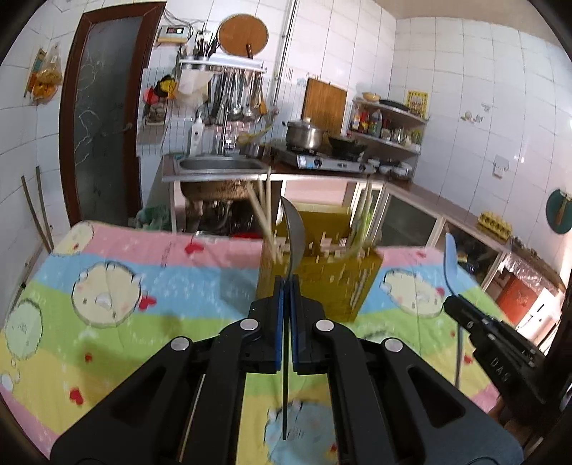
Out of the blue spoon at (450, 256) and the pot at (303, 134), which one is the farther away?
the pot
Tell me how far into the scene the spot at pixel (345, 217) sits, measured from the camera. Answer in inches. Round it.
13 inches
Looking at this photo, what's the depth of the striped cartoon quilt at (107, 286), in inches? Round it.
11 inches
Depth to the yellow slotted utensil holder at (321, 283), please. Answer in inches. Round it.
10 inches
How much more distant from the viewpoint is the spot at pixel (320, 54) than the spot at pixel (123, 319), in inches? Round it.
46 inches
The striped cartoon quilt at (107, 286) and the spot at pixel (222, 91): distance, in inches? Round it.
53 inches
